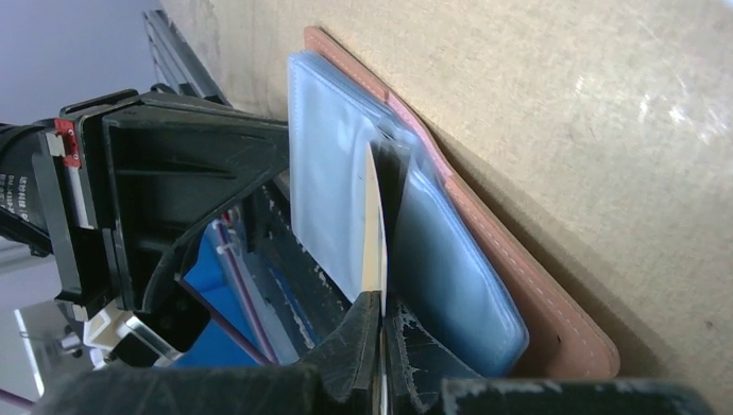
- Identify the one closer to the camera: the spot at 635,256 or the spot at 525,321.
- The spot at 635,256.
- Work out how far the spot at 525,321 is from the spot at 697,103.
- 6.2 cm.
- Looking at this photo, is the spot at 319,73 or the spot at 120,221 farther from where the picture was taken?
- The spot at 120,221.
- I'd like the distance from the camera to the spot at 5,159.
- 21.9 cm.
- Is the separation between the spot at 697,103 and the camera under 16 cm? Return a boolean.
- True
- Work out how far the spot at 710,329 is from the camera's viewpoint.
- 7.5 cm.
